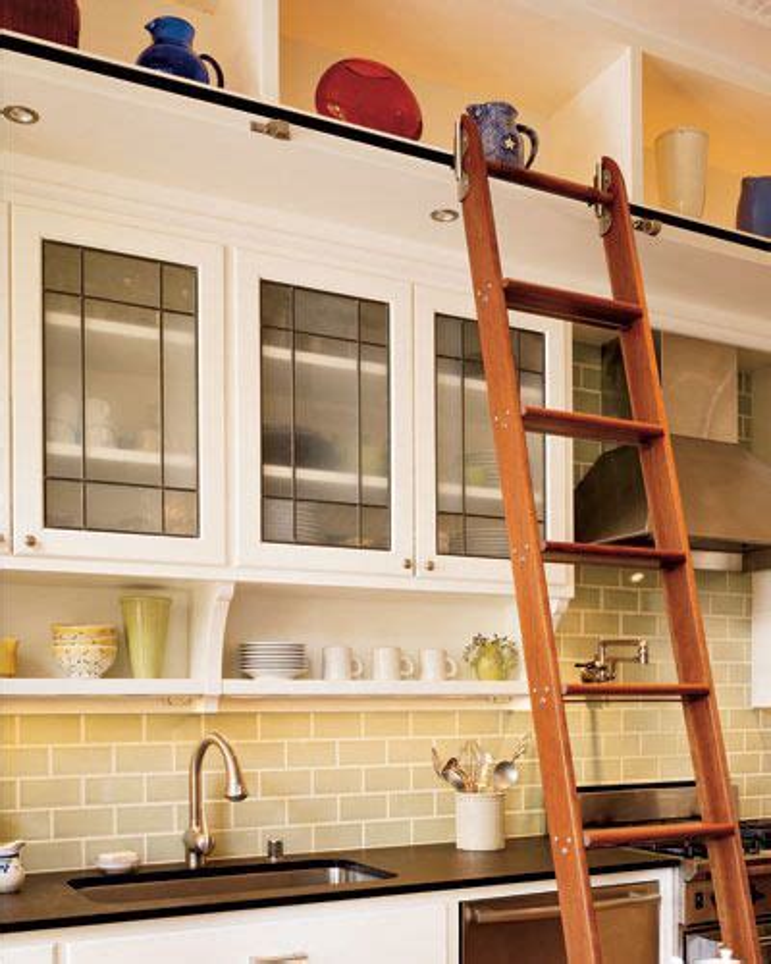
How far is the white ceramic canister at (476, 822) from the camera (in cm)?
368.2
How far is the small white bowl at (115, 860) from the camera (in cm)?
321.3
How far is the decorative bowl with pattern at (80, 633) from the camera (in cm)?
316.6
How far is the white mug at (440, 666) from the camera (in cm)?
373.4
